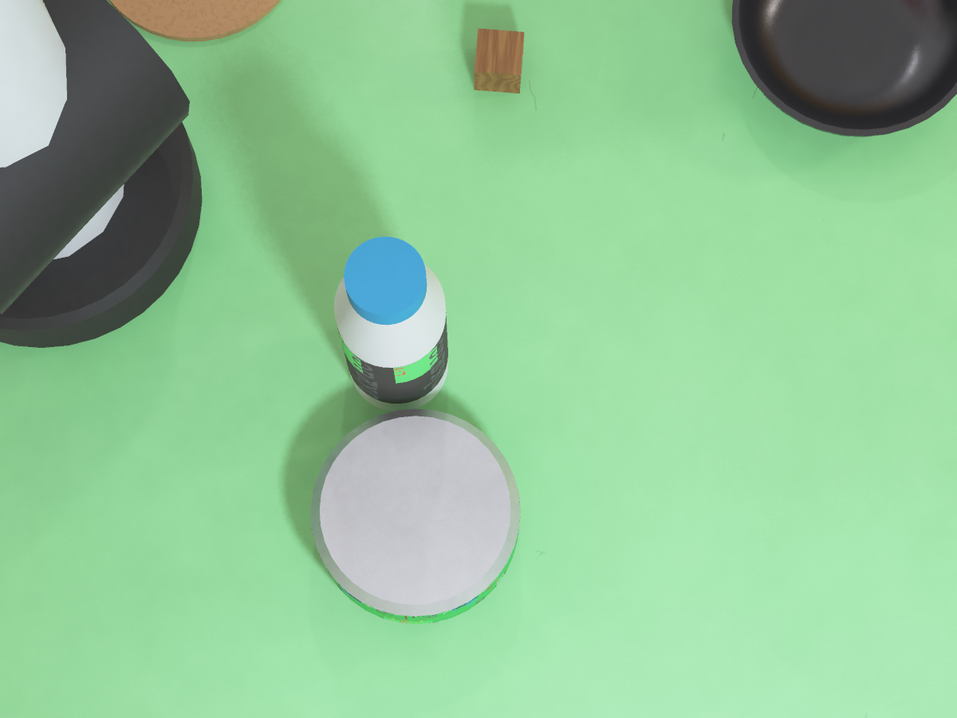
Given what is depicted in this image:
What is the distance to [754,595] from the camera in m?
0.756

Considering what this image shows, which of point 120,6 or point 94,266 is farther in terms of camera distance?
point 120,6

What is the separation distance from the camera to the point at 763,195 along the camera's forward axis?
802 mm

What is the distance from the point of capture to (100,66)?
673 mm

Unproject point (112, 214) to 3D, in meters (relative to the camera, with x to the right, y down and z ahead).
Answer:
(-0.154, -0.061, 0.761)

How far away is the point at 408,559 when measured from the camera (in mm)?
724

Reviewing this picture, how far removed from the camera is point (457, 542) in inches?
28.59

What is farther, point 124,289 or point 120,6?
point 120,6

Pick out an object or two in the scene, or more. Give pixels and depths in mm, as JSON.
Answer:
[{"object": "block", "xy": [498, 61], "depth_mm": 796}, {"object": "bottle", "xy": [392, 325], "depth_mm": 673}]

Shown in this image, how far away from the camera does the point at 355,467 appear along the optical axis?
0.734m

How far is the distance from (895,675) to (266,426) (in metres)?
0.283

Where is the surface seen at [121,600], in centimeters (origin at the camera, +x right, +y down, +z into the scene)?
(-14.9, 10.0, 75.5)

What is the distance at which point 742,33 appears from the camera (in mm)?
799

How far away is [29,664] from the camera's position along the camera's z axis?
0.748m

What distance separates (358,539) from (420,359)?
8.0 centimetres

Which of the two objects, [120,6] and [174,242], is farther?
[120,6]

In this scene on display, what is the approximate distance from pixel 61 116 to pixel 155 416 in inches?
6.15

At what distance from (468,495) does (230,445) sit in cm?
11.1
